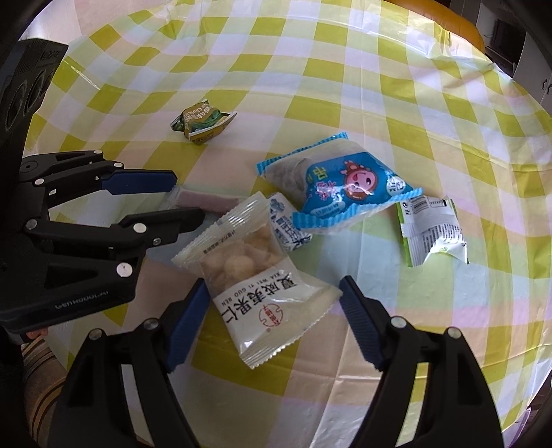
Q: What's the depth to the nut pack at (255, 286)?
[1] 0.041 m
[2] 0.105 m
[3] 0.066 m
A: 2
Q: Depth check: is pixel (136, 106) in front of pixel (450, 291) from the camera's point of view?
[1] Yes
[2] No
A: 2
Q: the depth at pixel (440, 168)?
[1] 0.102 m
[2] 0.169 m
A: 2
